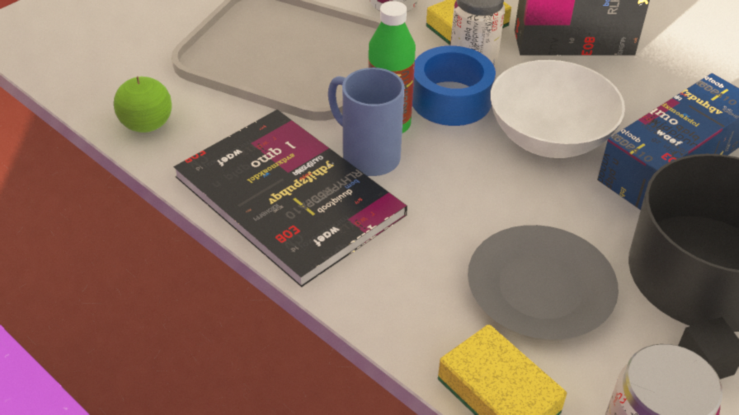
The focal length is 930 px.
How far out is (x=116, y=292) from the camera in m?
1.924

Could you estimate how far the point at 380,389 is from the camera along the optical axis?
1.769m

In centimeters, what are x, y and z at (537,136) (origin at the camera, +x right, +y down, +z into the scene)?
(20.8, -8.9, 115.8)

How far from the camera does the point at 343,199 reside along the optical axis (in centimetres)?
105.6

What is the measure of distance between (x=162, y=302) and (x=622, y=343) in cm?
118.2

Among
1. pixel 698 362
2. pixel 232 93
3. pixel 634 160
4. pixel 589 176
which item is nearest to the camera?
pixel 698 362

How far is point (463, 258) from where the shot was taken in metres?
1.020

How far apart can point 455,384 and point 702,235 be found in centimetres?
35.9

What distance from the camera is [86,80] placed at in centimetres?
123.0

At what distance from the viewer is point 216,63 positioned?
4.116ft

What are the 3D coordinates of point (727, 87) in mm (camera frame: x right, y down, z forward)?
(434, -145, 1131)

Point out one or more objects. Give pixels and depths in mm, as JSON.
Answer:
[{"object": "plate", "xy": [543, 282], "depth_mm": 992}, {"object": "sponge", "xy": [498, 378], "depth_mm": 869}, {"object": "mug", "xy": [370, 123], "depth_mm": 1050}]

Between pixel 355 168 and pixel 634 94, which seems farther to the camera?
pixel 634 94

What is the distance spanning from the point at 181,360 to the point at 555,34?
979mm

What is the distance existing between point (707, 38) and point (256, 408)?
1.011m

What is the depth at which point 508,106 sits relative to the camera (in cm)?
117.2

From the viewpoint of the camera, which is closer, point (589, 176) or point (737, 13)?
point (589, 176)

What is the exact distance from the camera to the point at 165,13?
1342 mm
